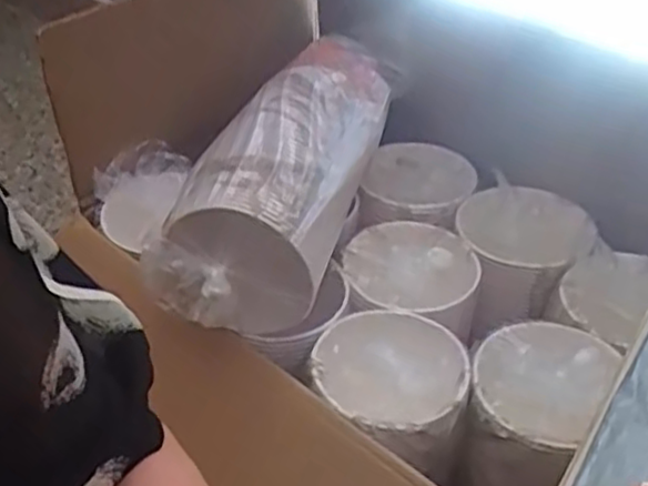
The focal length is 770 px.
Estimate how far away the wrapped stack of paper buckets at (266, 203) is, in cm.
83.2
